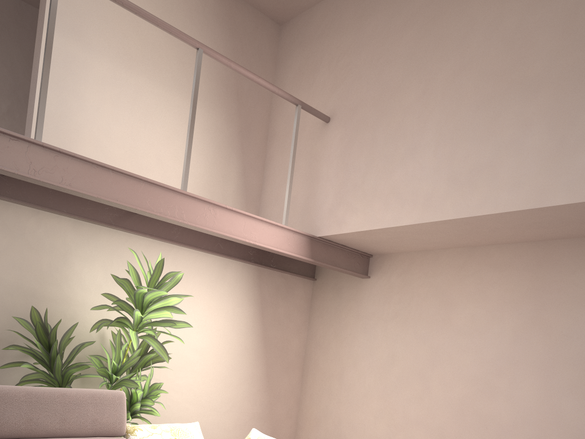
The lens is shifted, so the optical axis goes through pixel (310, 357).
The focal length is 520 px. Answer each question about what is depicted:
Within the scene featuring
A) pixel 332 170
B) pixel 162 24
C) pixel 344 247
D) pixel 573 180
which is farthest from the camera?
pixel 344 247

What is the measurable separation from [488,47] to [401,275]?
67.9 inches

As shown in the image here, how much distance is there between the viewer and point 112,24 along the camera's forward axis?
374cm

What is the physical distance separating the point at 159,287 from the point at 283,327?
1.85 metres

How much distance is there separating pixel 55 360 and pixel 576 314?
323cm

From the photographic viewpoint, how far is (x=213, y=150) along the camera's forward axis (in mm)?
4379

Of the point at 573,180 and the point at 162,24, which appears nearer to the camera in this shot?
the point at 573,180

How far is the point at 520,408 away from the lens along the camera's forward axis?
3.54 meters

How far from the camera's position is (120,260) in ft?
12.5

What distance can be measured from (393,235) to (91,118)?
232 centimetres

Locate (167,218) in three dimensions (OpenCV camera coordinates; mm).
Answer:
(-897, -877, 3250)

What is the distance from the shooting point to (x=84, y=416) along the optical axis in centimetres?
280

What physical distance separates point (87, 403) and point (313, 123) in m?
2.93

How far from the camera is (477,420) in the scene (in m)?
3.76

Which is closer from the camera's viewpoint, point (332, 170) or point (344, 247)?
point (332, 170)

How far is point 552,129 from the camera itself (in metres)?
2.85

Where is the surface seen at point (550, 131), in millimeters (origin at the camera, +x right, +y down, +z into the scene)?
(1329, -1253, 2862)

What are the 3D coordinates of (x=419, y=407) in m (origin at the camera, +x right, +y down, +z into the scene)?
(0.87, 0.39, 4.13)

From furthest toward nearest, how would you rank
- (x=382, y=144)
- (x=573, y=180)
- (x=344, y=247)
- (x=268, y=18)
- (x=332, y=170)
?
1. (x=268, y=18)
2. (x=344, y=247)
3. (x=332, y=170)
4. (x=382, y=144)
5. (x=573, y=180)

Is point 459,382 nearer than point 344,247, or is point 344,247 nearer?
point 459,382

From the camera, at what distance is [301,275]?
4.98m

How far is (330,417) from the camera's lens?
15.8ft

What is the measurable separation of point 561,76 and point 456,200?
2.72 feet
